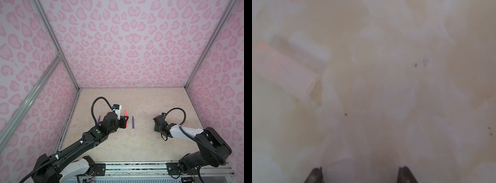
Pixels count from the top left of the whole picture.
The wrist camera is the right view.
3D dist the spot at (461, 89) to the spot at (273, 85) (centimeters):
10.6
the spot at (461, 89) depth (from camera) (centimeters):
10.8
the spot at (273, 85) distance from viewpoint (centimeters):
10.1
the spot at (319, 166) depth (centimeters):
10.2
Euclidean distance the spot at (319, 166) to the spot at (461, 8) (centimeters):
11.7
